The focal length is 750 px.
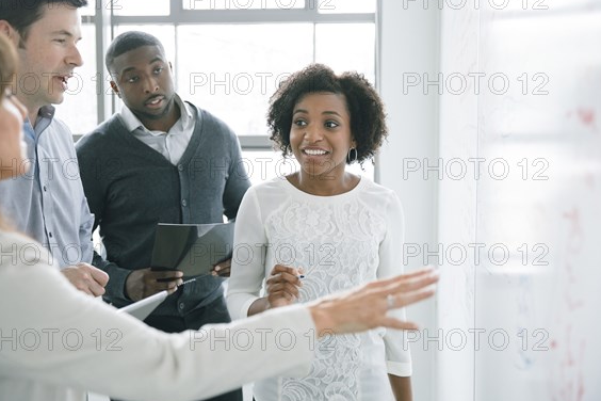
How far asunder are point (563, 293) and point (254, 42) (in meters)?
2.53

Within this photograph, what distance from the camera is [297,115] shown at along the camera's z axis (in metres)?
1.91

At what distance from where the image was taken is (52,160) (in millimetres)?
1885

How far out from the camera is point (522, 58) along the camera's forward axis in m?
1.74

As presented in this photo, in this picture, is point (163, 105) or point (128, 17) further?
point (128, 17)

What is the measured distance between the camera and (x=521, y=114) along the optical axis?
1759mm

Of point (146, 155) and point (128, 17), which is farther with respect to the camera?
point (128, 17)

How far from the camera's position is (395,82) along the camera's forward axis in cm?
333

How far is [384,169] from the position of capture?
3.37 meters

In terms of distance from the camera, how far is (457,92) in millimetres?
2772

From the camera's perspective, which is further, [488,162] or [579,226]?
[488,162]

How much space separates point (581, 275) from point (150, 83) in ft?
4.82

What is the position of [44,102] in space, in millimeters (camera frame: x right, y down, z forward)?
(-624, -237, 1812)

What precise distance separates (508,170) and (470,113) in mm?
665

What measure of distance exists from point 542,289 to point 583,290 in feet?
0.80

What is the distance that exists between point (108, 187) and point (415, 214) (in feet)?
5.02

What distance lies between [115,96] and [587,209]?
276 cm

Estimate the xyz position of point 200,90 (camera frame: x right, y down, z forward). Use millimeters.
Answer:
(-488, -541, 3658)

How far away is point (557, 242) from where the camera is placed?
1419 mm

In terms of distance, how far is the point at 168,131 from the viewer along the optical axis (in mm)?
2383

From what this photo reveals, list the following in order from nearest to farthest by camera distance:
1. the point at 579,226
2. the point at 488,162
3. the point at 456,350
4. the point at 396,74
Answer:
the point at 579,226 → the point at 488,162 → the point at 456,350 → the point at 396,74

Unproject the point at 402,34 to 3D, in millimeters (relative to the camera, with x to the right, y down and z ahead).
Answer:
(451, -735, 3316)

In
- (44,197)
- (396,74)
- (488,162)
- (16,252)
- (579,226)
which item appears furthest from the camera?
(396,74)
